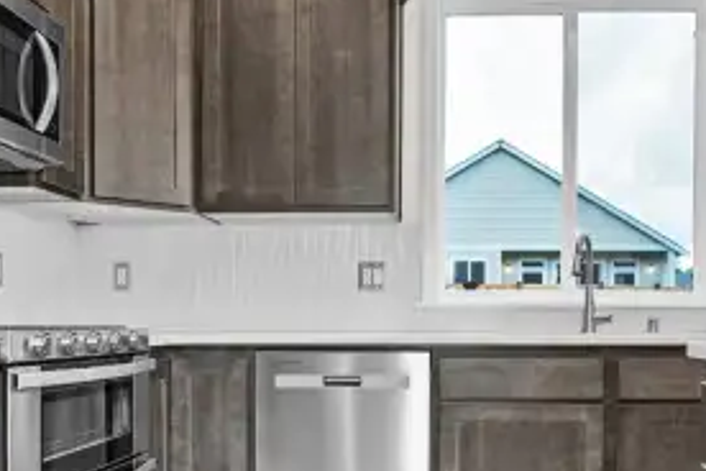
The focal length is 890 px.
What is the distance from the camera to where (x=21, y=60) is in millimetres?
2478

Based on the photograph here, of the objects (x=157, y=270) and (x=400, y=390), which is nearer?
(x=400, y=390)

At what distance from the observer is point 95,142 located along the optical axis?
3.19m

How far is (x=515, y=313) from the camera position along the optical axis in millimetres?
3584

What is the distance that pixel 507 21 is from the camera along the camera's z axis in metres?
3.85

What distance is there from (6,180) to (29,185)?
7cm

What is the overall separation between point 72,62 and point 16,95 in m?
0.67

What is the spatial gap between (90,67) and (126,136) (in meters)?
0.25

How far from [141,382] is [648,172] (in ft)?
7.37

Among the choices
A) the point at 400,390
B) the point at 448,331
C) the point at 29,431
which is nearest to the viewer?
the point at 29,431

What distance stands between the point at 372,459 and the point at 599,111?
181cm

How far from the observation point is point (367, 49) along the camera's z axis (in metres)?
3.40

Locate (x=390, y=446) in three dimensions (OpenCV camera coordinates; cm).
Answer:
(13, 72, 298)

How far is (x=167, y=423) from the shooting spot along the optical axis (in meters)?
3.09

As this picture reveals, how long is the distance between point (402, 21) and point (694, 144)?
1.32 meters

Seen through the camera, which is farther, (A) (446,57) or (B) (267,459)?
(A) (446,57)

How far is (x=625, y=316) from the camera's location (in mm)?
3508

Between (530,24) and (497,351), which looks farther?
(530,24)

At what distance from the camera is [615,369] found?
295cm

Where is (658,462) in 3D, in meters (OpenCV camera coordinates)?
(1.05, 0.78, 2.89)

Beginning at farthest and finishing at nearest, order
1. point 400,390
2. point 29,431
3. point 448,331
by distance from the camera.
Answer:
point 448,331 → point 400,390 → point 29,431

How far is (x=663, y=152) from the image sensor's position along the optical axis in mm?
3720

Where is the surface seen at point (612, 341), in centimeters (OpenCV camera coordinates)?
(90, 37, 296)
